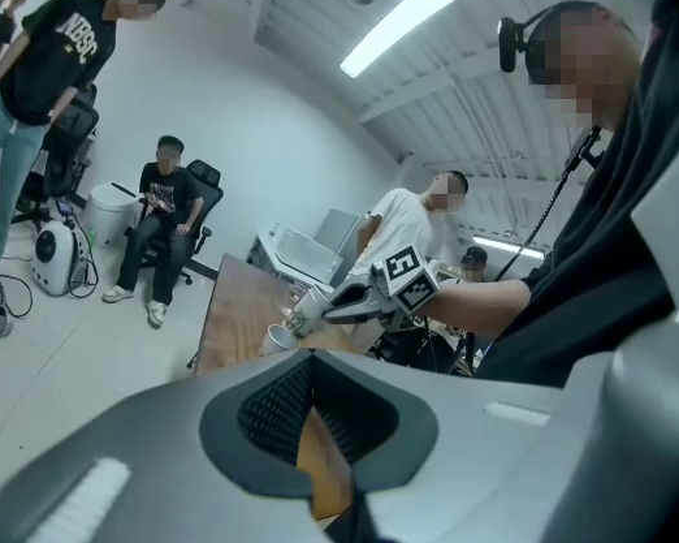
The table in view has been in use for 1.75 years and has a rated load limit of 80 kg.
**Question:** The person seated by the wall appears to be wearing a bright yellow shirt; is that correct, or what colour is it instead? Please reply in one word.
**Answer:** Black

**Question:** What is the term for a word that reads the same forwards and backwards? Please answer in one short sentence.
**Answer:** Such a word is called a palindrome.

**Question:** is the camera less than 6 m away from the point at 461,233
Reply YES or NO.
**Answer:** YES

**Question:** What distance is the point at 256,147 from the camera at (meters)? Leave out the unit.
**Answer:** 1.78

**Question:** Depth reading at the held cup located at 308,309 (meters)? Leave out the unit.
**Answer:** 0.35

**Question:** How far does the point at 394,177 lie from the point of view of this shot (meters)? Leave out the unit.
**Answer:** 2.75

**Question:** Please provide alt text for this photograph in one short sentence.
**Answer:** A gripper handles cups above a table while several people occupy the room.

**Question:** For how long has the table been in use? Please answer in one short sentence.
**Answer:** The table has been in use for 1.75 years.

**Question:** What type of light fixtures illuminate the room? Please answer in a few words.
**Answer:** Long, bright ceiling lights

